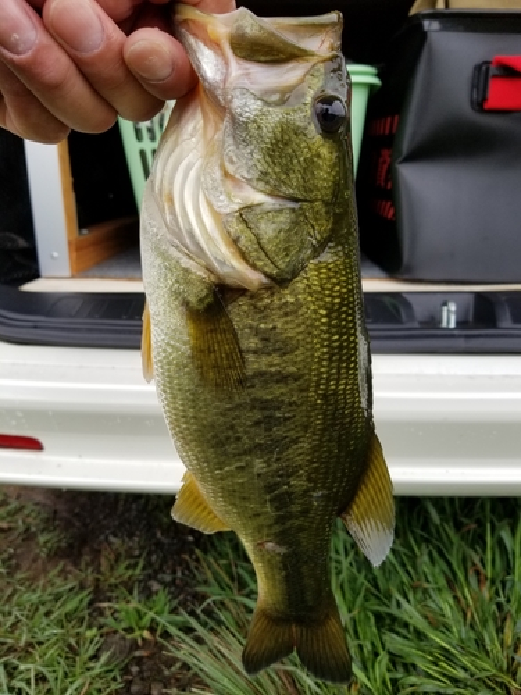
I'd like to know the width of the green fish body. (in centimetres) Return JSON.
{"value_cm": 7.5}
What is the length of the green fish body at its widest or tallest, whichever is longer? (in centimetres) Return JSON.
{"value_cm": 23.5}
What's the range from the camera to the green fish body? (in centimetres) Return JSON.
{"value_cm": 37.6}
